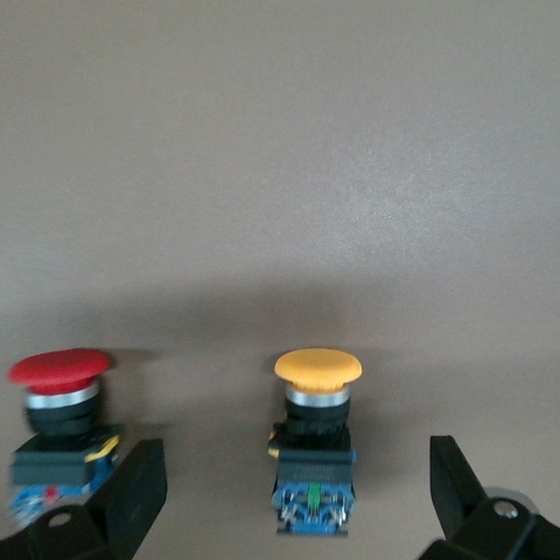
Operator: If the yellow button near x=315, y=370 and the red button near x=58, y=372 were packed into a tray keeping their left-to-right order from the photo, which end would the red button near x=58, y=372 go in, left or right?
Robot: Left
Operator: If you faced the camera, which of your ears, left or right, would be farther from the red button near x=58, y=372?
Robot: Left
